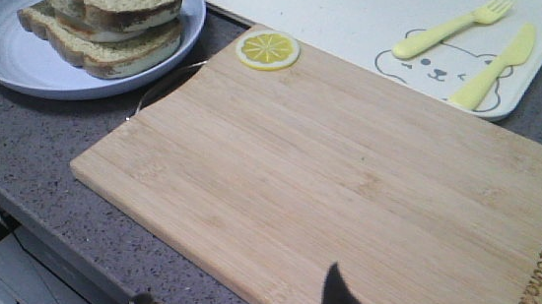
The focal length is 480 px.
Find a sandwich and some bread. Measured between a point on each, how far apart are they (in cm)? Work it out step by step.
Sandwich: at (109, 20), depth ≈ 41.3 cm
Bread: at (127, 57), depth ≈ 43.4 cm
Offset across the image ≈ 2.8 cm
Depth offset = 43.4 - 41.3 = 2.1 cm
Distance = √(offset across the image² + depth offset²) = √(2.8² + 2.1²) = 3.5 cm
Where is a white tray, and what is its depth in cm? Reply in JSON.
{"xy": [350, 13], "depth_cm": 51.4}
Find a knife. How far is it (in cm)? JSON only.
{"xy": [473, 91], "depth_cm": 42.5}
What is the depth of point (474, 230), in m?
0.324
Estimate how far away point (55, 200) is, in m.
0.364
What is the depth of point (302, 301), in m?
0.294
